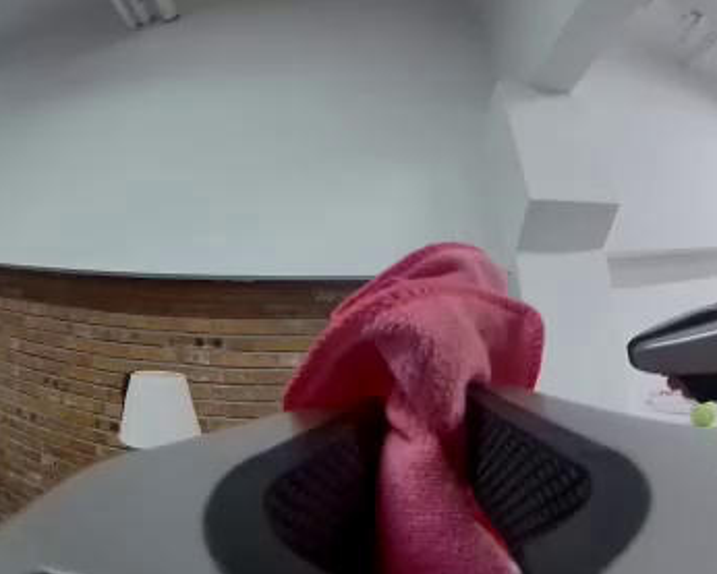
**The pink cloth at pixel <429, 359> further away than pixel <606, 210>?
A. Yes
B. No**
B.

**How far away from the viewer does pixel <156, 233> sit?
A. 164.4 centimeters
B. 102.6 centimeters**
B.

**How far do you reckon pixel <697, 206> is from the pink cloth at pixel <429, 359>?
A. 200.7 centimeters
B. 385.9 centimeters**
A.

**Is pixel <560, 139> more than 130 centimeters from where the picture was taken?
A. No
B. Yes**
A.

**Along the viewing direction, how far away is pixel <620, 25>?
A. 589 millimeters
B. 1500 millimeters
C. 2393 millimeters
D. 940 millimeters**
A.

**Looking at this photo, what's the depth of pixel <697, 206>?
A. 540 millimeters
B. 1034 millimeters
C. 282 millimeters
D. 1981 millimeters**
B.

